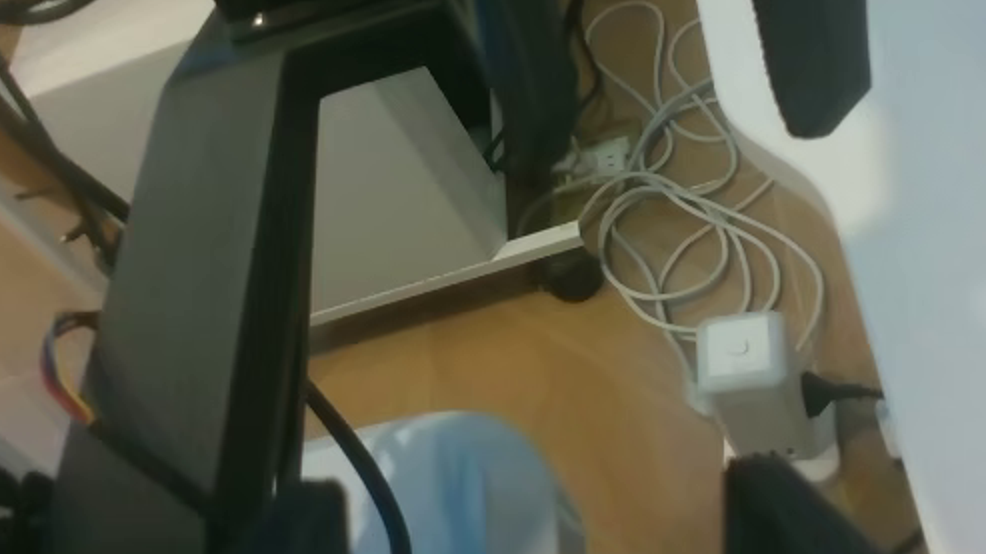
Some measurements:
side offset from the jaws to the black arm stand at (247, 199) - 80 mm to the left.
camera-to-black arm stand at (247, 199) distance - 436 mm.
